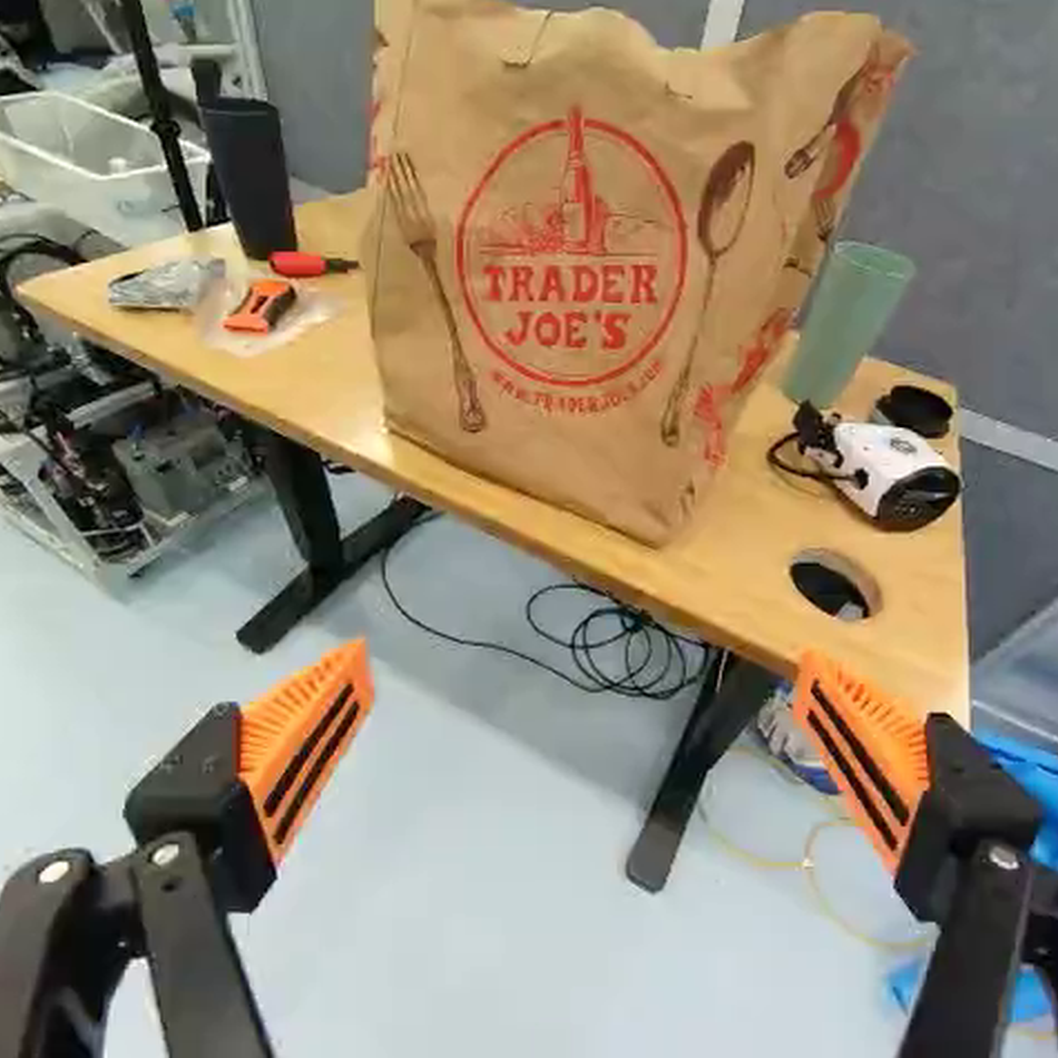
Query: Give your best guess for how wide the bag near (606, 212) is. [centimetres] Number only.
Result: 32.9
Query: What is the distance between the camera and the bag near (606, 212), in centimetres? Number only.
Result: 38.8
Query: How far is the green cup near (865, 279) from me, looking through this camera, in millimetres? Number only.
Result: 544
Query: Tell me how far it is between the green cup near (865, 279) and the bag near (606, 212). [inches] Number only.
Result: 12.3
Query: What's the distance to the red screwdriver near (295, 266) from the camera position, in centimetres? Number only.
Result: 68.2
